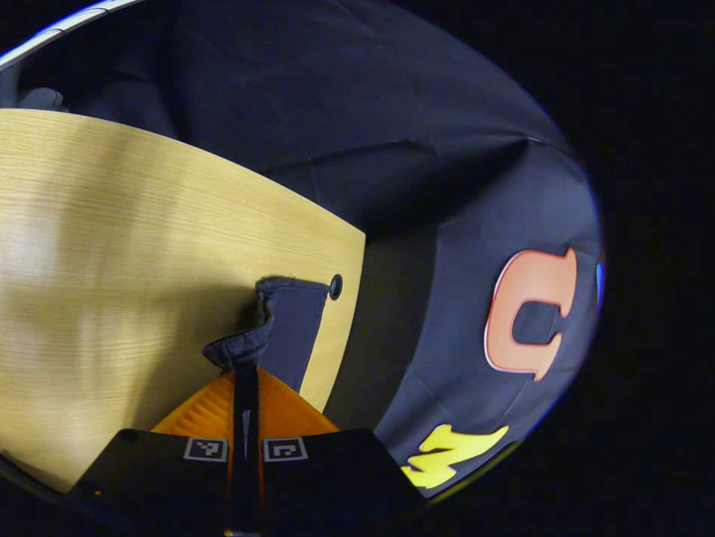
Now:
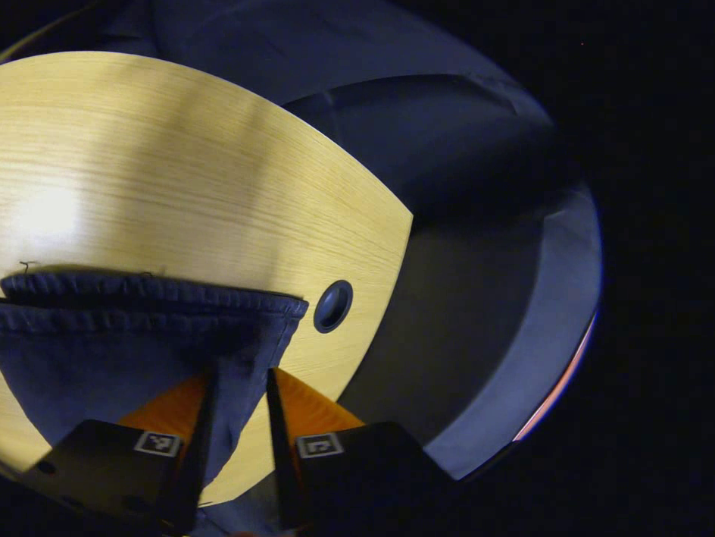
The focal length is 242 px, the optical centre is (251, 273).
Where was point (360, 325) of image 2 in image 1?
[343, 306]
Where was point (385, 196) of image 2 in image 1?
[348, 238]
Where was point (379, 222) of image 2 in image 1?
[345, 252]
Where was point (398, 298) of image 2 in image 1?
[361, 290]
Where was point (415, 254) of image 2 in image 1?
[367, 263]
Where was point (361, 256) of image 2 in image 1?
[339, 270]
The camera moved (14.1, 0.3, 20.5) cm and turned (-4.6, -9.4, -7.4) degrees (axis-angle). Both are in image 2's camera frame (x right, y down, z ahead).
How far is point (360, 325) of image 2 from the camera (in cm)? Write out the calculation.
Same point in image 1: (343, 306)
Lens distortion: too large to triangulate
Estimated depth ≈ 26.8 cm
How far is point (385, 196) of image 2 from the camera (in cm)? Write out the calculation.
Same point in image 1: (348, 238)
Lens distortion: too large to triangulate
Estimated depth ≈ 21.4 cm
